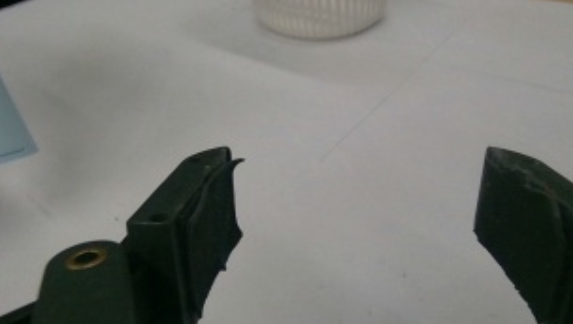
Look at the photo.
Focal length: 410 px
Could you figure out which of the spot at (287,176) and the spot at (132,93) is farther away?
the spot at (132,93)
How far is it from the spot at (321,206) over to the spot at (287,176)? Use centimeters. Round it. Spell it out.
three centimetres
Is the spot at (321,206) further back in the scene than the spot at (379,25)? Reply YES or NO.
NO
I want to know how far the spot at (421,144) is from the camera. Use centimeters. Round it. Spell it out.
twenty-three centimetres
